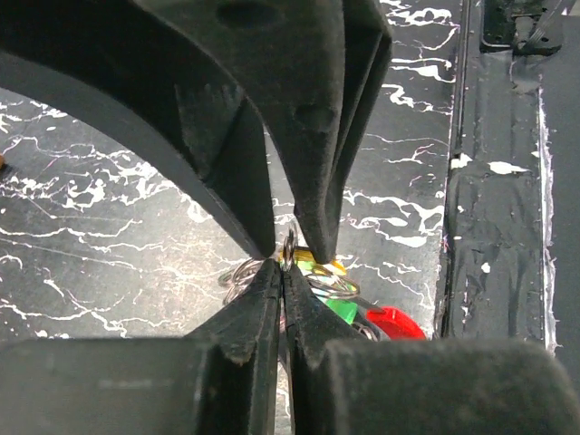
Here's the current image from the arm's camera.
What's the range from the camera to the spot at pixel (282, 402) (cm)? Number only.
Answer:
27.0
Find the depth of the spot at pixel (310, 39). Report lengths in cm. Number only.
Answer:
5.5
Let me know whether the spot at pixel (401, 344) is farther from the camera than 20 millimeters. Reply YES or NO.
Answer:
YES
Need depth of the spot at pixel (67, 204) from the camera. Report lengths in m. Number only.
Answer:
0.376
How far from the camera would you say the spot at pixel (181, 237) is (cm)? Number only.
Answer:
34.0
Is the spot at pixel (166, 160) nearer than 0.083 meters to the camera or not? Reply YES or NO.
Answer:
NO
